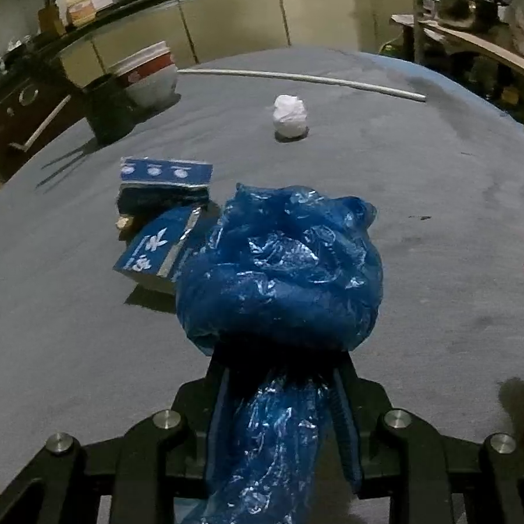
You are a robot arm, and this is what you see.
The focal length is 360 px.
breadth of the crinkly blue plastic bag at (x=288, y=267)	0.06 metres.
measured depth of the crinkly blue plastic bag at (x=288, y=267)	0.10 metres.
